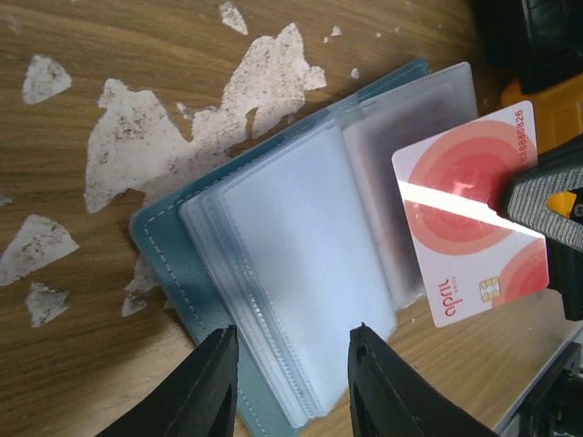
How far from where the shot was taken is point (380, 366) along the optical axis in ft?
0.230

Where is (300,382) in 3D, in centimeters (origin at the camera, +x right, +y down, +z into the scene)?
(0.3, 5.6, 12.4)

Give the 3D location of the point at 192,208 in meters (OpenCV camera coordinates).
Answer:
(-0.026, -0.004, 0.096)

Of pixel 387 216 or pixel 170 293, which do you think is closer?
pixel 170 293

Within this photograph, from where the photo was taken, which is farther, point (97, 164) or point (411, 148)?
point (411, 148)

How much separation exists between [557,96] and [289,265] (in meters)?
0.194

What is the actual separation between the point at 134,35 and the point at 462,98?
12.7 centimetres

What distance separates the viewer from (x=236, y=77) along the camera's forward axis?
11.2 centimetres

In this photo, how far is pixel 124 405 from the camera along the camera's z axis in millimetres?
98

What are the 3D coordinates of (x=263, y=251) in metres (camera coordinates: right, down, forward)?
(-0.008, 0.009, 0.111)

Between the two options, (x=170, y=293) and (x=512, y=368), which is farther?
(x=512, y=368)

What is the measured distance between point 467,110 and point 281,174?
96 millimetres

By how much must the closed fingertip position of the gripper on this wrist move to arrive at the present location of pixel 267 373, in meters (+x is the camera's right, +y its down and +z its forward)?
(-0.008, 0.016, 0.023)

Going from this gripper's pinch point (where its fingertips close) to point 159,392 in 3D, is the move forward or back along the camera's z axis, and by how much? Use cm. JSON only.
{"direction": "back", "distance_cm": 3.3}

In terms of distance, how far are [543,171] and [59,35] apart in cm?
15.7

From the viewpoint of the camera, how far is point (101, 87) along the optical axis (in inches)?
3.46

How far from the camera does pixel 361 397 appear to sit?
0.089 metres

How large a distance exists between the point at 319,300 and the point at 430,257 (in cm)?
5.2

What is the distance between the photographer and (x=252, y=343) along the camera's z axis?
113mm

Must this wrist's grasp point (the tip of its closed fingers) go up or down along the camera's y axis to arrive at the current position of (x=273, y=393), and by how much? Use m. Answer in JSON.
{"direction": "down", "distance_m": 0.024}

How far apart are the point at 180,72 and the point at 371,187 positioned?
0.082 metres

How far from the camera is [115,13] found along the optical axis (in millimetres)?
88

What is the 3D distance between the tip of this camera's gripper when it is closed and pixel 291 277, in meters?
0.027

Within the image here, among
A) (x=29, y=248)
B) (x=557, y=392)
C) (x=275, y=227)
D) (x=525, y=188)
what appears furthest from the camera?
(x=557, y=392)

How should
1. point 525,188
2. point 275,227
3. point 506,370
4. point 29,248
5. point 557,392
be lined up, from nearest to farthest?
point 29,248
point 275,227
point 525,188
point 506,370
point 557,392

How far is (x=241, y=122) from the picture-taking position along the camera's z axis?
11.5 centimetres

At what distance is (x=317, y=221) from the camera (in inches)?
4.74
